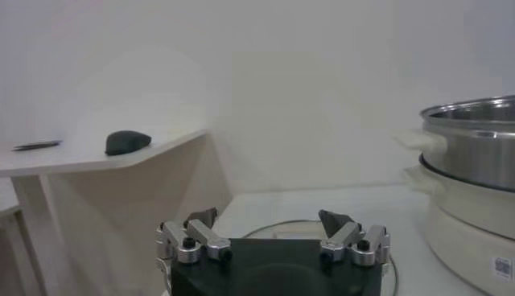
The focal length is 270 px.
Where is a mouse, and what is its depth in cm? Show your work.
Pixel: (125, 141)
Edges: (106, 144), (150, 139)
Size in the image = √((150 - 106)² + (144 - 139)²) = 44 px
Actual size ≈ 9.0 cm
Depth = focal length × actual size / size in the image = 270 × 9.0 / 44 = 55.2 cm
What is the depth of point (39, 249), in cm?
95.4
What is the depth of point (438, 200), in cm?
36.5
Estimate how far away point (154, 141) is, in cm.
61.7
